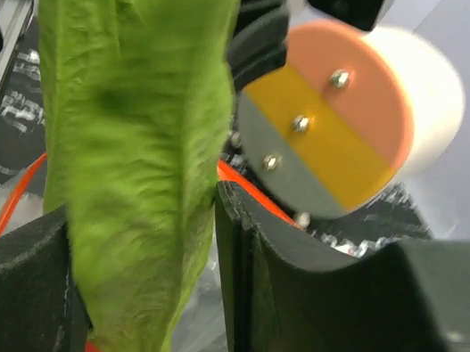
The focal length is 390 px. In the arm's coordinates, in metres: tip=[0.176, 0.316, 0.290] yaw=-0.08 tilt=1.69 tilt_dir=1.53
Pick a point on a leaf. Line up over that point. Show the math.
Leaf: at (136, 87)
Going straight down, the gripper lands: below the picture
Offset right in the picture ≈ -0.025 m
Offset up in the picture ≈ -0.014 m, after correcting for the viewing angle (in raw pixels, the point is above the landing spot)
Picture right, in the arm's axes = (cos(yaw), sin(yaw)) = (cos(-0.08), sin(-0.08)) = (0.997, -0.080)
Picture up, in the arm's axes = (-sin(yaw), cos(yaw)) = (0.080, 0.997)
Move = offset right × picture right + offset up × picture up = -0.025 × (0.997, -0.080) + (-0.014) × (0.080, 0.997) = (-0.026, -0.012) m
Target = tip + move = (0.176, 0.316) + (-0.026, -0.012) = (0.150, 0.304) m
Distance to move = √((-0.026)² + (-0.012)²) = 0.029 m
Lined up before the move (within 0.02 m)? 0.029 ≥ 0.02, so no
